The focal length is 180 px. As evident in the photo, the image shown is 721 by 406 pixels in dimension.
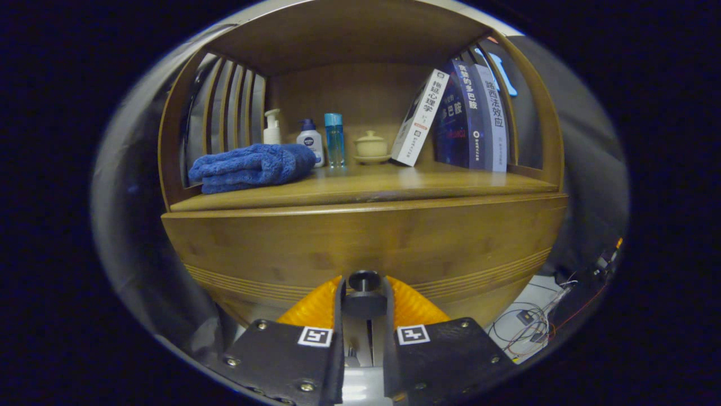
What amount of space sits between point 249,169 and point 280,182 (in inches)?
1.82

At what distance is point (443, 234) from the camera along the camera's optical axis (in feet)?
0.454

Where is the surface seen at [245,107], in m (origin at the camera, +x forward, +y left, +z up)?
(0.304, 0.288, 0.285)

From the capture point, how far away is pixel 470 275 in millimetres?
156

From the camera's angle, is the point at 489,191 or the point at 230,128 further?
the point at 230,128

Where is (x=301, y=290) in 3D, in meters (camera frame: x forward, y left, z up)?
(0.152, 0.060, -0.087)

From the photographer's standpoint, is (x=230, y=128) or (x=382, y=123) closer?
(x=230, y=128)

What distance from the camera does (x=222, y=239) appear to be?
132 mm

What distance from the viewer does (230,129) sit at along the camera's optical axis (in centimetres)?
27.8

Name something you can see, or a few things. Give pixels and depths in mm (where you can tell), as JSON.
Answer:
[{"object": "bench", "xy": [360, 189]}, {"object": "clear blue bottle", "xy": [334, 139]}, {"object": "honey-brown wooden drawer", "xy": [366, 242], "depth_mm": 137}, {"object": "cream lidded cup", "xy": [371, 146], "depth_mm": 361}, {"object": "deep blue towel", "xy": [252, 166], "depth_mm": 186}, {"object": "white pump bottle", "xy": [273, 127], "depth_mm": 367}]

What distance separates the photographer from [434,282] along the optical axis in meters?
0.155

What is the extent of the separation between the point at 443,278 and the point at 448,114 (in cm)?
35.9

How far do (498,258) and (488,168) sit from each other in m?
0.198

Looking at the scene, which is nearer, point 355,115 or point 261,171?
point 261,171

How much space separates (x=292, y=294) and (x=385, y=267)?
3.85 inches

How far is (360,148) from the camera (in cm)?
37.1

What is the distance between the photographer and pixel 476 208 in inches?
5.23

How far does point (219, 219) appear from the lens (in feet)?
0.414
